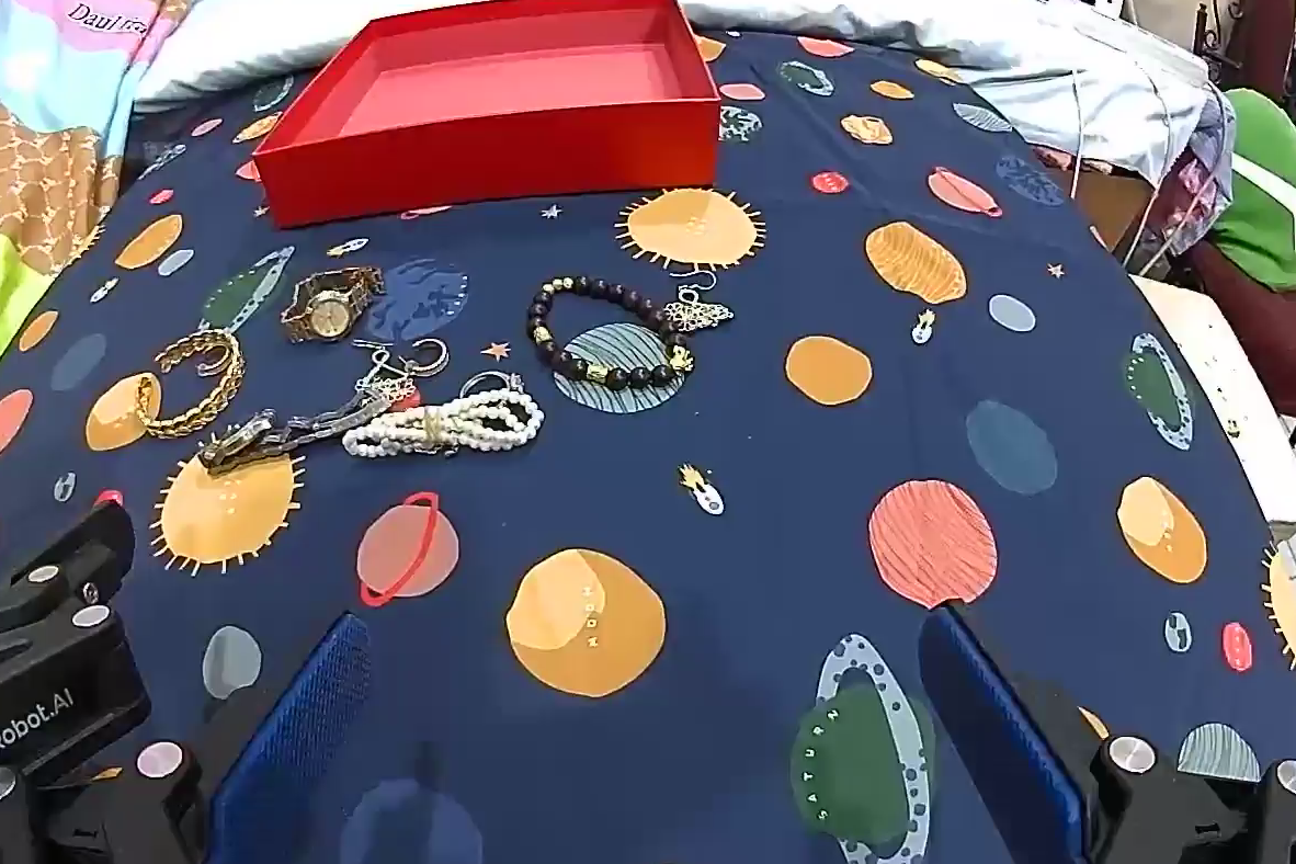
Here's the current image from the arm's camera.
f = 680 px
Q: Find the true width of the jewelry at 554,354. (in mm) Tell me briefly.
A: Roughly 69 millimeters.
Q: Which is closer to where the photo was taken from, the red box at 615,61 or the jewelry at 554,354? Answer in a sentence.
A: The jewelry is closer to the camera.
